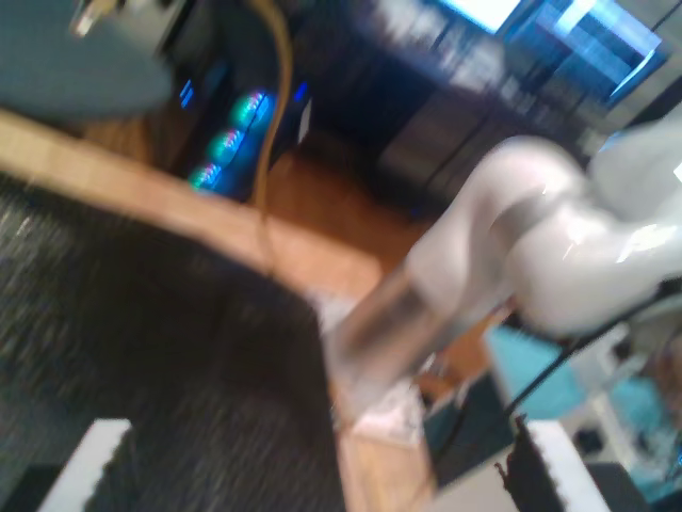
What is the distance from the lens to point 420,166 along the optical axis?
89.28 inches

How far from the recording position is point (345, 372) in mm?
642

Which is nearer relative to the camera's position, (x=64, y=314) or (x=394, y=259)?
(x=64, y=314)

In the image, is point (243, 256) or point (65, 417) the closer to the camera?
point (65, 417)

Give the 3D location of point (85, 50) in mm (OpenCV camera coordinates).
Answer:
(-466, -381, 1191)

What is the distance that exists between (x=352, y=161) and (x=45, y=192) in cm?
180.0

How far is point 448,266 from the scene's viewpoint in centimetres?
54.7

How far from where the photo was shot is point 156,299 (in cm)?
48.9

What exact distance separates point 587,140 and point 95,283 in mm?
1769

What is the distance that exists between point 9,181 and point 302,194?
1603 mm

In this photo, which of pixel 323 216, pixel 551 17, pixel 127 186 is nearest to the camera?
pixel 127 186

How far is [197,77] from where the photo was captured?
1600mm

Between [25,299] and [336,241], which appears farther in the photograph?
[336,241]

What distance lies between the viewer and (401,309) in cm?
58.6

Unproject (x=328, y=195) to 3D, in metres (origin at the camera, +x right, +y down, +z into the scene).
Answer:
(-0.045, -0.217, 2.159)

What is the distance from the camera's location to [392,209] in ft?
7.740

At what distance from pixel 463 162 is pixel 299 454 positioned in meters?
1.879

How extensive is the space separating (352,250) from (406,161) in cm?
42.3

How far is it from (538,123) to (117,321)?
1518 mm

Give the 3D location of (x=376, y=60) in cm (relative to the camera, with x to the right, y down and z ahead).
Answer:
(9.4, -54.8, 178.5)

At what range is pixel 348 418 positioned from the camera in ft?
2.086

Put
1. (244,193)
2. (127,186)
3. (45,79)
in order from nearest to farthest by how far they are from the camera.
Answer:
(127,186), (45,79), (244,193)

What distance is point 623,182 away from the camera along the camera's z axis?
0.445 meters
